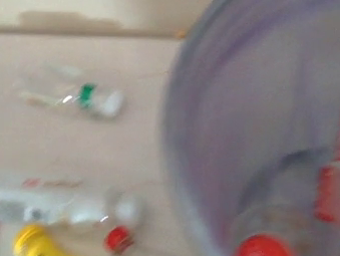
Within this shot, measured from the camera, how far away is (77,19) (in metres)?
0.648

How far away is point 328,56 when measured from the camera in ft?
1.113

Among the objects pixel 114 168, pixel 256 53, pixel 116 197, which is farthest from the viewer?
pixel 114 168

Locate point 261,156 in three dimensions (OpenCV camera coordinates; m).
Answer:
(0.098, 0.032, 0.448)

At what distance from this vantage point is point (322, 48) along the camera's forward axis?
0.332 m

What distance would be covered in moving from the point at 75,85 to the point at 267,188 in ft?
0.951

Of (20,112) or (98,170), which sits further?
(20,112)

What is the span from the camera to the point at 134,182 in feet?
1.652

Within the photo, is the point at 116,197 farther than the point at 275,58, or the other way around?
the point at 116,197

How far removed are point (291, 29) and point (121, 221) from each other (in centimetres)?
25.9

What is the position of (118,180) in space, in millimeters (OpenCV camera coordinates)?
(-67, 69, 508)

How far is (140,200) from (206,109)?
254mm

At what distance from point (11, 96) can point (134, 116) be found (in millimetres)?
218

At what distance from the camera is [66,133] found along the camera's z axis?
56.0 centimetres

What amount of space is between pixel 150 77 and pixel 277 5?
1.021 ft

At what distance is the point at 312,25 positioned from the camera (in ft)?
1.027

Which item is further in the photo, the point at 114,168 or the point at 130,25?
the point at 130,25

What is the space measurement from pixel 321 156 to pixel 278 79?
16.5 cm

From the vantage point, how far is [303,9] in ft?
0.989

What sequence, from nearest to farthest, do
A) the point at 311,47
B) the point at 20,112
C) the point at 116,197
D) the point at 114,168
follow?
the point at 311,47 → the point at 116,197 → the point at 114,168 → the point at 20,112

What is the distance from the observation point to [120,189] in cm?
50.1

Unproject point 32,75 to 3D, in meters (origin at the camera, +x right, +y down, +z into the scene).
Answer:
(-0.225, -0.086, 0.629)

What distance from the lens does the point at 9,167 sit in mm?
547
